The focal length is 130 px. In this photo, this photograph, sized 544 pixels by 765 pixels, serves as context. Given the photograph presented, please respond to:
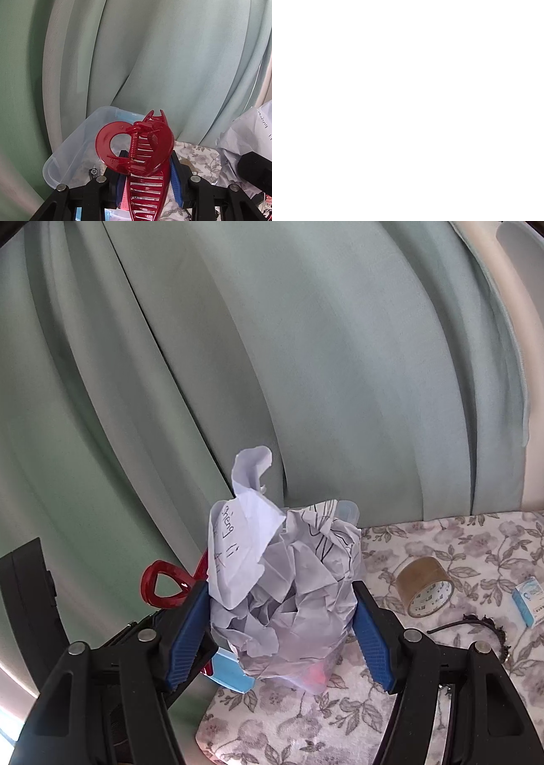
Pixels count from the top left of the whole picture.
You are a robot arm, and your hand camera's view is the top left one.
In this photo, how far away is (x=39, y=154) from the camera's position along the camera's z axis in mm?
340

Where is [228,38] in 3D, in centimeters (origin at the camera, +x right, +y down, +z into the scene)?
(28.2, -23.2, 30.3)

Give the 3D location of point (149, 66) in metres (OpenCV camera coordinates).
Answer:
(0.038, -0.132, 0.390)

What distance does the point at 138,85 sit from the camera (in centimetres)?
43.6

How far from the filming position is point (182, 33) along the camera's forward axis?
1.074 ft

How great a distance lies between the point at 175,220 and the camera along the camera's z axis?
26.6 cm

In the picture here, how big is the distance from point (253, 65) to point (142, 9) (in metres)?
0.405

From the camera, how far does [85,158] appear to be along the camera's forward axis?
427 mm

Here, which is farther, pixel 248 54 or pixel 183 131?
pixel 183 131

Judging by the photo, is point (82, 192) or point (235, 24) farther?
point (235, 24)

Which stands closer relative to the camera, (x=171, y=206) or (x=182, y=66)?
(x=171, y=206)

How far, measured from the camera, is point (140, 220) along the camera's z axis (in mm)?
94

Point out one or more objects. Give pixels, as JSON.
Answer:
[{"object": "clear plastic container", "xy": [68, 154]}]

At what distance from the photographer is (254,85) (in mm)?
352

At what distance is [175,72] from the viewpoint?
399mm

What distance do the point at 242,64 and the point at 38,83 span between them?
2.068ft

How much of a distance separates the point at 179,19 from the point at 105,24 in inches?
8.28

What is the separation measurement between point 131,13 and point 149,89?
0.252 meters
